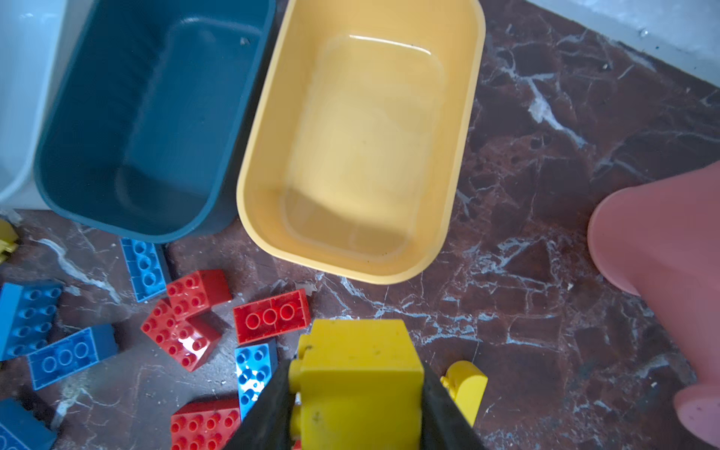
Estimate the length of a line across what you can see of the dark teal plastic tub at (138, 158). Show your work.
Actual size ≈ 16.8 cm
Edge pixels: (60, 89), (249, 129)
Size in the image = √((249 − 60)² + (129 − 89)²) = 193 px
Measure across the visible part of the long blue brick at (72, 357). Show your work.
Actual size ≈ 3.3 cm
Edge pixels: (64, 338), (78, 371)
Size in the image = √((78 − 64)² + (371 − 338)²) = 36 px
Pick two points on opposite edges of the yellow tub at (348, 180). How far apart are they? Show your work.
Actual size ≈ 16.3 cm
Edge pixels: (257, 108), (463, 149)
Size in the image = √((463 − 257)² + (149 − 108)²) = 210 px
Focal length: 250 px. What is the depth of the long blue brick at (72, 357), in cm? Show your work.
Depth = focal length × actual size ÷ size in the image = 250 × 3.3 ÷ 36 = 22.9 cm
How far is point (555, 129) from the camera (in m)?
0.26
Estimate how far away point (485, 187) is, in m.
0.25
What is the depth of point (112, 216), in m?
0.23
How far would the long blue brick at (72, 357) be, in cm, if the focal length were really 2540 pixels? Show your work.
Depth = focal length × actual size ÷ size in the image = 2540 × 3.3 ÷ 36 = 232.8 cm
